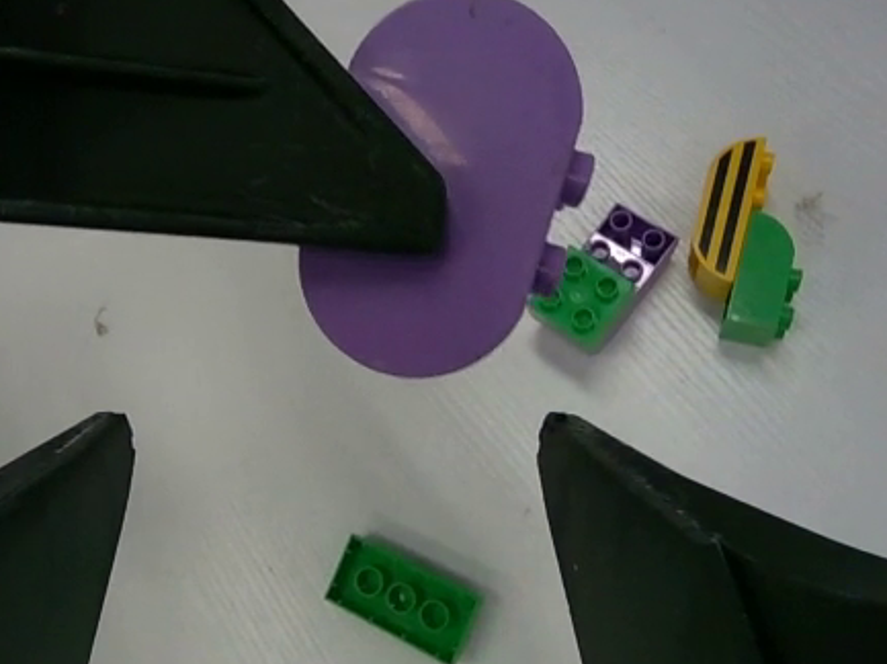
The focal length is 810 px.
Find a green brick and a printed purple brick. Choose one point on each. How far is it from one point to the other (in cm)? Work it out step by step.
Green brick: at (382, 587), depth ≈ 35.1 cm
Printed purple brick: at (627, 244), depth ≈ 34.8 cm
Difference across the image ≈ 18.3 cm
Depth difference = 35.1 − 34.8 = 0.3 cm
Straight-line distance = √(difference across the image² + depth difference²) = √(18.3² + 0.3²) = 18.3 cm
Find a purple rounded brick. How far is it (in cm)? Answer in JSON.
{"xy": [472, 74], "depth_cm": 12.8}
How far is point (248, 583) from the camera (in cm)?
38.3
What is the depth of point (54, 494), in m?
0.11
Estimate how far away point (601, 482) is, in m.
0.11
